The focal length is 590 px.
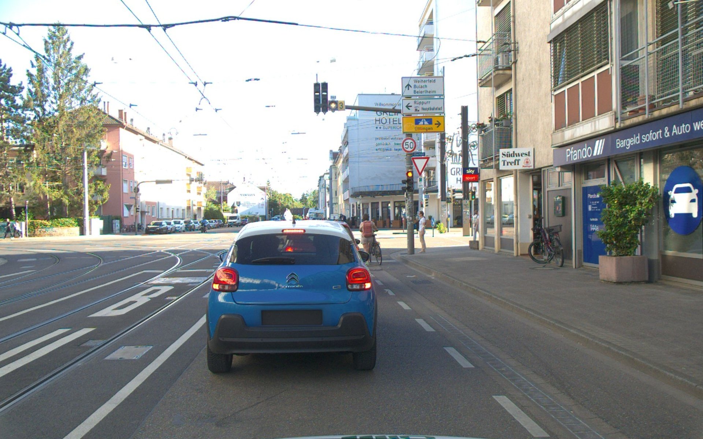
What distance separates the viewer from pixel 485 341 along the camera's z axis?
24.8 ft

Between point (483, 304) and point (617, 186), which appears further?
point (617, 186)

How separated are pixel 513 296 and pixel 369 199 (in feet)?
209

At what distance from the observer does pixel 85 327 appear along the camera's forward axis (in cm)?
832

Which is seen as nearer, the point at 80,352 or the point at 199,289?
the point at 80,352

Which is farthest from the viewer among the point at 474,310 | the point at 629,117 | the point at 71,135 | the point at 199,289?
the point at 71,135

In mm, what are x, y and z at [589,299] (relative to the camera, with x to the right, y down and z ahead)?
(3743, 1283, 9523)

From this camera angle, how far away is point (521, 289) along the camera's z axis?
11312 millimetres

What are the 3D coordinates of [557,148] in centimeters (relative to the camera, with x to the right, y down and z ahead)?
(542, -175, 1600)

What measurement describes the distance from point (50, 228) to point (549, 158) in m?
53.6

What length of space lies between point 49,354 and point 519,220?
15.2m

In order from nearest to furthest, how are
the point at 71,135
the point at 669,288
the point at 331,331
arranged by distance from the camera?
the point at 331,331 < the point at 669,288 < the point at 71,135

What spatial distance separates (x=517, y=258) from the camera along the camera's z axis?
17.9 metres

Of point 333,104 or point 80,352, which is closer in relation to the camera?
point 80,352

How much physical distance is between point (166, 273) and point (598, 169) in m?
11.5

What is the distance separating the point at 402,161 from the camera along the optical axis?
74.5 metres

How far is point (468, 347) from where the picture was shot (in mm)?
7211

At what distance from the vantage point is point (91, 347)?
7132mm

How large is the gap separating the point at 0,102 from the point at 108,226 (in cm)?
1536

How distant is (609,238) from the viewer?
1162cm

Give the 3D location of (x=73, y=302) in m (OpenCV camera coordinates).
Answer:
(-5.22, 1.52, 10.86)

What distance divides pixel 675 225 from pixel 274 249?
813cm

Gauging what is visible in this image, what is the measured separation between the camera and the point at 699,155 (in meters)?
13.4
